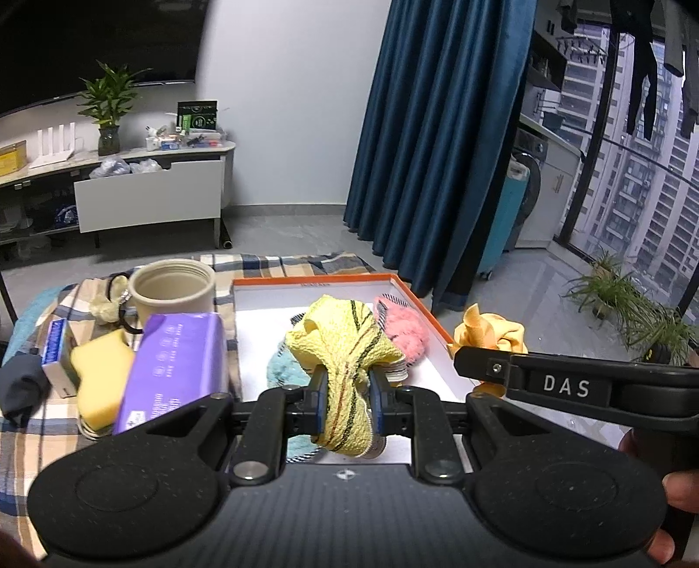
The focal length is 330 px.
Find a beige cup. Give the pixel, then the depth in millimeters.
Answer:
(173, 291), 315 millimeters

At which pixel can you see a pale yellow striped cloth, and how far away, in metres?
(345,350), 0.134 metres

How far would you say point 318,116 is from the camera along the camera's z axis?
60.76 inches

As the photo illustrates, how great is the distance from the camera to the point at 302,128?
5.105ft

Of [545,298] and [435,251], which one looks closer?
[435,251]

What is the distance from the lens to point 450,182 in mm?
1055

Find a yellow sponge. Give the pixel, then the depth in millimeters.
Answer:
(101, 372), 237 millimeters

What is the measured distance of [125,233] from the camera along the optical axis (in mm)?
1347

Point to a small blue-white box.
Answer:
(55, 354)

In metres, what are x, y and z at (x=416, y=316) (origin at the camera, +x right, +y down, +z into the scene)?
(0.082, 0.020, 0.375)

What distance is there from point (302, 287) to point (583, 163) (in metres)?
2.735

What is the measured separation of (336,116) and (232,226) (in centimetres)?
81.5

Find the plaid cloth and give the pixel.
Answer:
[26, 441]

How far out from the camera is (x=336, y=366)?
12.8 centimetres

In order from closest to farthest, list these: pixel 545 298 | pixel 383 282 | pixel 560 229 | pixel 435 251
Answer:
1. pixel 383 282
2. pixel 435 251
3. pixel 545 298
4. pixel 560 229

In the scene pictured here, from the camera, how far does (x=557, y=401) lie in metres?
0.095

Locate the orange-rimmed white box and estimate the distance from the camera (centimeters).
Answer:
(315, 280), 43.3 centimeters

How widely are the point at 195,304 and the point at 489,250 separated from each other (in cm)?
134.8

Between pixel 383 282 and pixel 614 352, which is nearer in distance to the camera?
pixel 383 282

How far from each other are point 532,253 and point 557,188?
1.754ft

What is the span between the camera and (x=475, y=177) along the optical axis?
3.114 ft

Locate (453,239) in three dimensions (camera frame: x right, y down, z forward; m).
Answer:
(0.369, -0.206, 1.067)

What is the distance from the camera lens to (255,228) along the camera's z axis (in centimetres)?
162.7
